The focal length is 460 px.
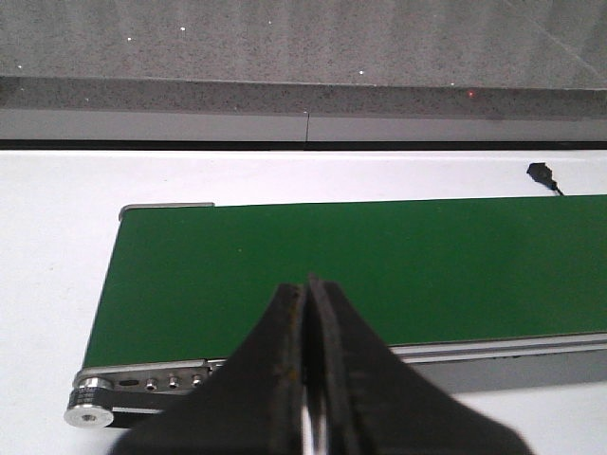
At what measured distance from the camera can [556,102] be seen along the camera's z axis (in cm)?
59.0

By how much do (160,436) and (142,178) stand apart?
52.5 cm

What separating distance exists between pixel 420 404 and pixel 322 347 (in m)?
0.03

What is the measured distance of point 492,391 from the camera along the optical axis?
14.56 inches

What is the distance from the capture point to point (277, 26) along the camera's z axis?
675 millimetres

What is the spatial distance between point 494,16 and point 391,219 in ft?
1.71

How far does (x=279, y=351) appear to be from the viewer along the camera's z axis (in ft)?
0.27

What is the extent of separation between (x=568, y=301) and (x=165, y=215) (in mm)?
331

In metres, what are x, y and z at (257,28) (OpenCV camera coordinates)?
(-0.067, -0.252, 0.664)

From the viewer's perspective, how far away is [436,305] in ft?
1.14

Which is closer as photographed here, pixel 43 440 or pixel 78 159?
pixel 43 440

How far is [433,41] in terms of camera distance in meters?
0.66

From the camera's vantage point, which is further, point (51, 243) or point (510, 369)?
point (51, 243)

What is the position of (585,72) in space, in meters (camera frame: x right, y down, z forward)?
(0.366, -0.174, 0.609)

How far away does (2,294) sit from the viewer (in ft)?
1.36

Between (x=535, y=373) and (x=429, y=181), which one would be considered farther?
(x=429, y=181)

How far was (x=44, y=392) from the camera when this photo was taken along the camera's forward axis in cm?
35.0

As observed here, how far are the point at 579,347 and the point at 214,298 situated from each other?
27.1cm

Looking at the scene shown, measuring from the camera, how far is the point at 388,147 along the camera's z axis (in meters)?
0.63

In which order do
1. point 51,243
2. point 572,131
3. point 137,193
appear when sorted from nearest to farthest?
point 51,243
point 137,193
point 572,131

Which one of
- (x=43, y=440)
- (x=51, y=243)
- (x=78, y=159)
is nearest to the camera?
(x=43, y=440)

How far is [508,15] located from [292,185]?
0.50 metres

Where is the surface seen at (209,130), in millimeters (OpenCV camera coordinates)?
(-120, -96, 588)
